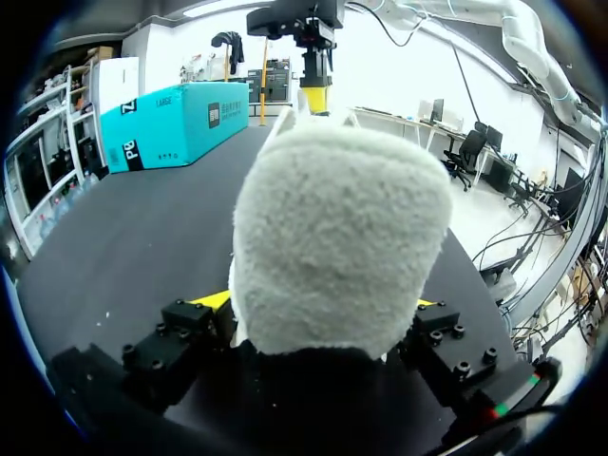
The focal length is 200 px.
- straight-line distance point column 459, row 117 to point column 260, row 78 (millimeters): 3410
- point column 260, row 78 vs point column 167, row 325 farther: point column 260, row 78
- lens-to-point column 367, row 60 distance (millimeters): 2161
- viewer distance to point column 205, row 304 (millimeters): 75
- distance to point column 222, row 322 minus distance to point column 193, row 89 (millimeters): -179
